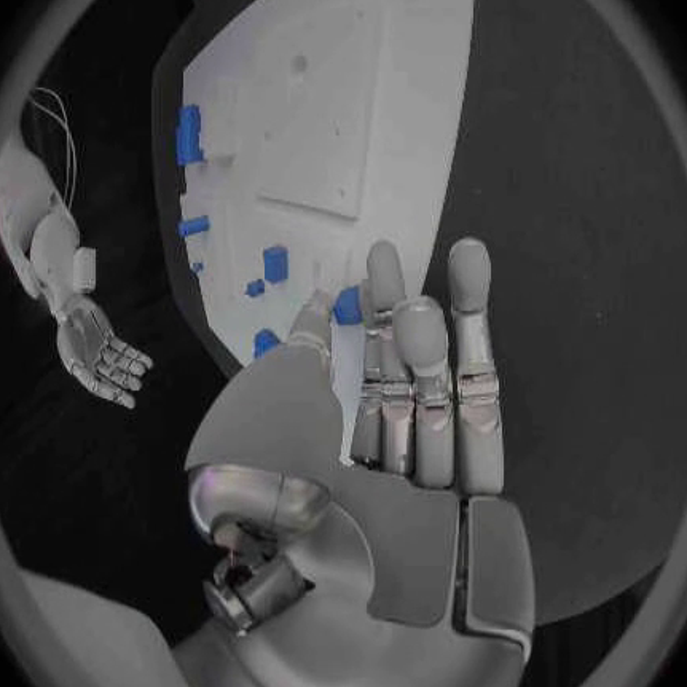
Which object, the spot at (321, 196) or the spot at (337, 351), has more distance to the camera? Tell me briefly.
Looks like the spot at (337, 351).

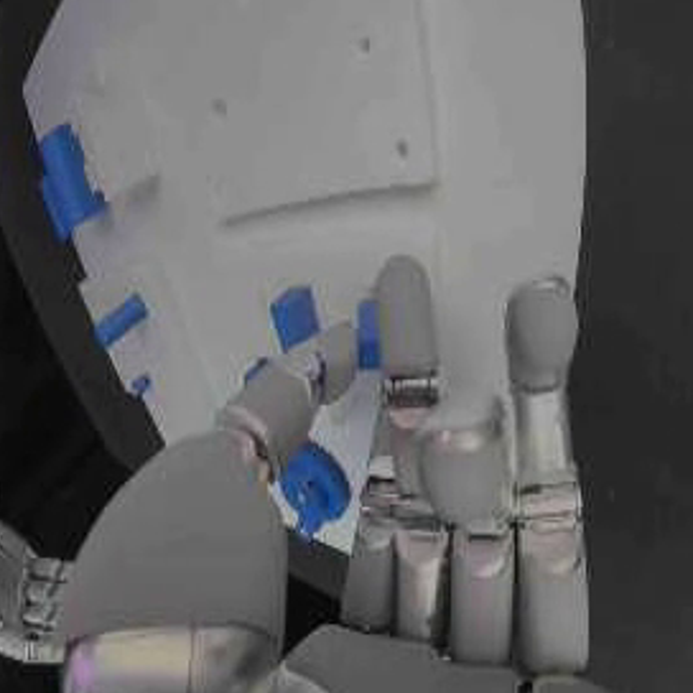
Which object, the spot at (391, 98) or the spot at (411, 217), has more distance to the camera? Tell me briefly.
Looks like the spot at (411, 217).

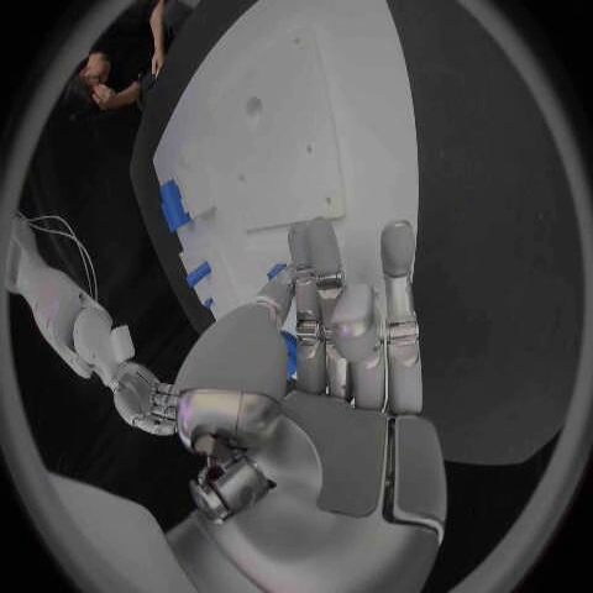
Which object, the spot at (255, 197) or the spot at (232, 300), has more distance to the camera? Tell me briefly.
Looks like the spot at (232, 300).

